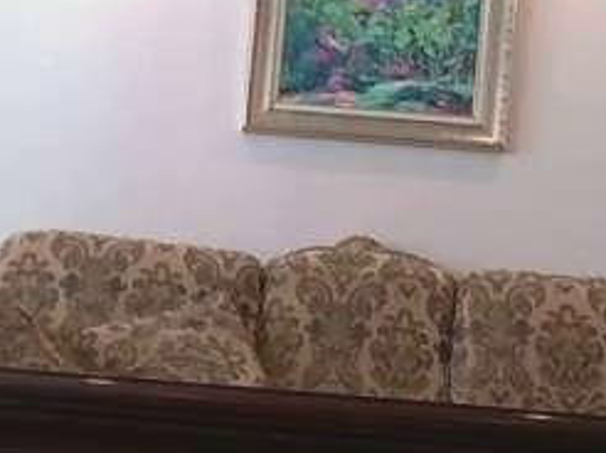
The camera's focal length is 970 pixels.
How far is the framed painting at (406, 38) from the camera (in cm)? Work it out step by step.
True span ≈ 79.2 cm
Endpoints: (255, 27), (510, 47)
Span in the image = sqrt((510 - 255)^2 + (47 - 27)^2) = 256 px
Depth = focal length * true span / span in the image = 970 * 79.2 / 256 = 300.1 cm
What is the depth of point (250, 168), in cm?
298.2
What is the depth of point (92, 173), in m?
2.988
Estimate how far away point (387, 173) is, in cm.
297.5
